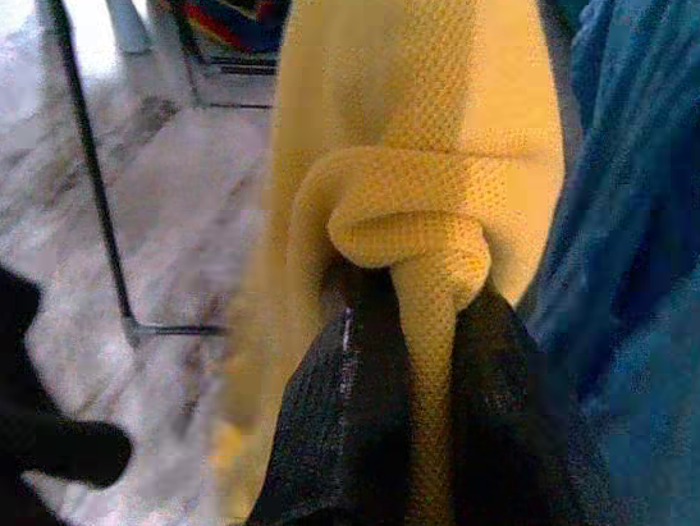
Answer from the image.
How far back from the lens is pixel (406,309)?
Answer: Roughly 6.7 cm
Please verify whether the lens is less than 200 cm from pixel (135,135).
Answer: Yes
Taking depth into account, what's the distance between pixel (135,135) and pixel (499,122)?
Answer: Roughly 120.0 cm
